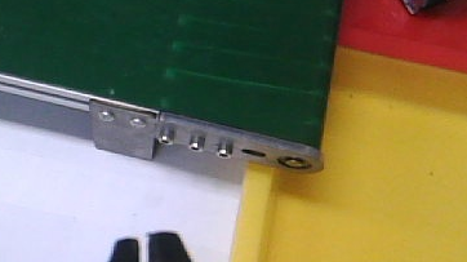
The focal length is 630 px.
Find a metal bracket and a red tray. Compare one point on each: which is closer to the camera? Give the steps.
Metal bracket: pixel (124, 128), depth ≈ 31.6 cm
Red tray: pixel (450, 36), depth ≈ 39.0 cm
Depths: 31.6 < 39.0
Answer: metal bracket
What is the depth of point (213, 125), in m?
0.295
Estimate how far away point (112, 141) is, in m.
0.343
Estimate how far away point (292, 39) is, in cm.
31.2
